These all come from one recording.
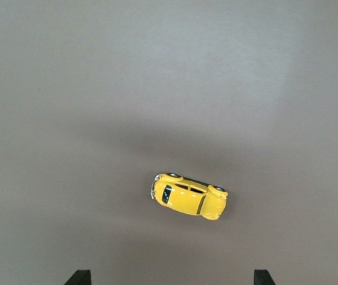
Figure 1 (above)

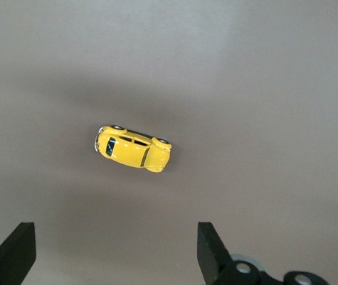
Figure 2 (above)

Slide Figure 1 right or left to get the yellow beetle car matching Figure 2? Left.
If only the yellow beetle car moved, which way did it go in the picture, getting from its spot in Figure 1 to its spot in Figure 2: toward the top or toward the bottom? Toward the top.
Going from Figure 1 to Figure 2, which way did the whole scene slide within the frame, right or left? Left.
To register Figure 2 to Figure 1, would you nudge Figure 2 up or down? Down.
